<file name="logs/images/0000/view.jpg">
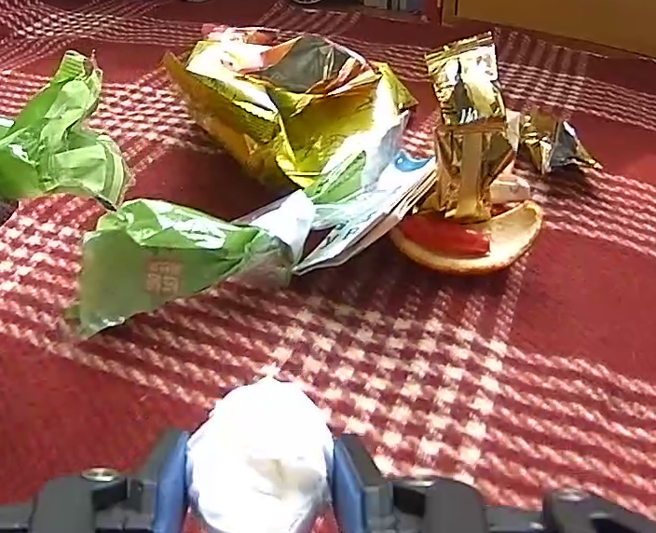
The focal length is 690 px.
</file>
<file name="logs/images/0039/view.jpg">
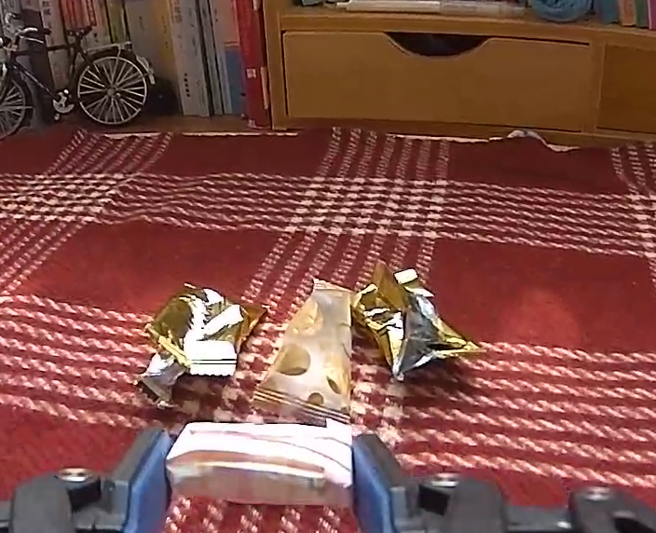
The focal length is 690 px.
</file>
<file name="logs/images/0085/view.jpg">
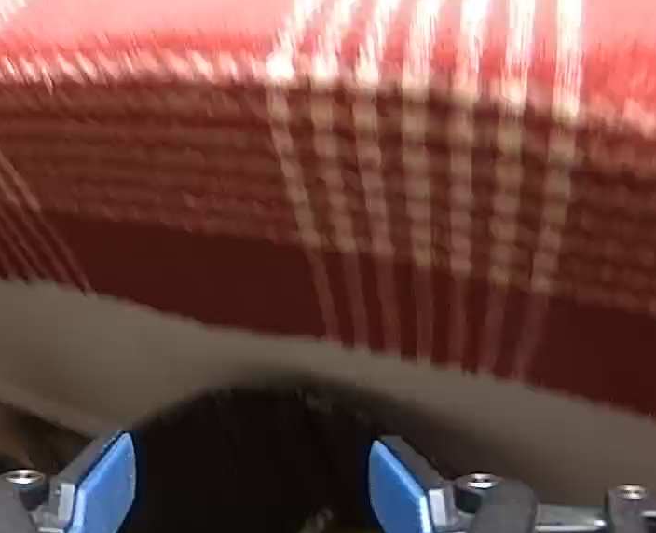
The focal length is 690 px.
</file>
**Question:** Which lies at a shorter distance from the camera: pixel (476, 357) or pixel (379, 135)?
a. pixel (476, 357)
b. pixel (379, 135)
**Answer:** b

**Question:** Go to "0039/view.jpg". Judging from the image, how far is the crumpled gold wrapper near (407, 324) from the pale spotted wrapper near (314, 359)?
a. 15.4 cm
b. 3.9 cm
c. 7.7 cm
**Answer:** b

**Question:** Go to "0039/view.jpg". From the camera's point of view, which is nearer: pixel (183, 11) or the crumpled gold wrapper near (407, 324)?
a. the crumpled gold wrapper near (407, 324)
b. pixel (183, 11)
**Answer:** a

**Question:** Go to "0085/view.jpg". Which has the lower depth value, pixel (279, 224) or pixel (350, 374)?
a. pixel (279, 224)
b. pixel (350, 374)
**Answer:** a

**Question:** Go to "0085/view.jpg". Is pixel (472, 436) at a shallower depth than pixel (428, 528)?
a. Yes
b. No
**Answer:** b

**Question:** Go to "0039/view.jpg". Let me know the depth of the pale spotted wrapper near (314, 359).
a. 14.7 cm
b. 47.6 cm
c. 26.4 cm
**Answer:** c

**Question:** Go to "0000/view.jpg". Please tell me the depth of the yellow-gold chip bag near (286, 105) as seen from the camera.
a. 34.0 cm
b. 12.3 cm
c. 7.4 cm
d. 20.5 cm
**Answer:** a

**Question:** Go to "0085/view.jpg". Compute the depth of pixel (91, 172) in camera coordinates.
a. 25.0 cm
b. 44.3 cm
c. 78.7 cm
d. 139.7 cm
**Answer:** a

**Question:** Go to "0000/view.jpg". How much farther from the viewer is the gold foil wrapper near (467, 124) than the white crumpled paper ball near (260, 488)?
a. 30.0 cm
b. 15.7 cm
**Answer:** b

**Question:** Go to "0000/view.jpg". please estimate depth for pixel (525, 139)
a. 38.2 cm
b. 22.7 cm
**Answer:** a

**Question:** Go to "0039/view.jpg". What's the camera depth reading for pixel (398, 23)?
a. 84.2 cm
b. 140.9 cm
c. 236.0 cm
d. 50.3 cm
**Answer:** d

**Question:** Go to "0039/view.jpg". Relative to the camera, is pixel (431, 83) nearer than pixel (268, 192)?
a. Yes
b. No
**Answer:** b

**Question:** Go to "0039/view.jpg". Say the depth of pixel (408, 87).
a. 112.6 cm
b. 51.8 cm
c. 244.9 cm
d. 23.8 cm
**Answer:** b

